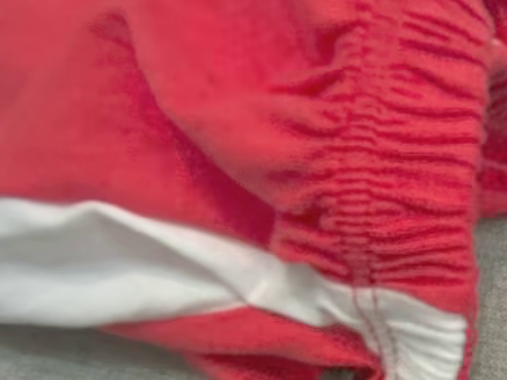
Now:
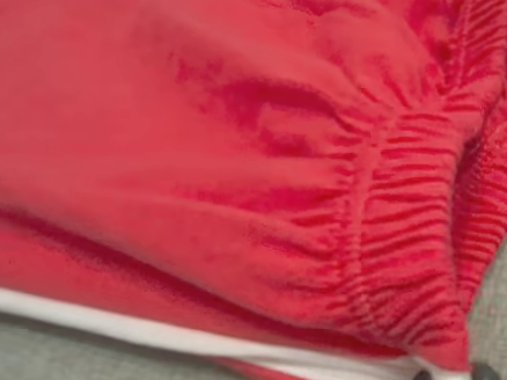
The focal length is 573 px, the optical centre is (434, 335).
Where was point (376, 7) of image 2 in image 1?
out of view
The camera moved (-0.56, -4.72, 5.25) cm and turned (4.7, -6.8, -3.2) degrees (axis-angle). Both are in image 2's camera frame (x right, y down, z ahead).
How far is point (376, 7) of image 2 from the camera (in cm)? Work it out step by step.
Match in image 1: out of view, so can't triangulate
Depth ≈ 15.1 cm
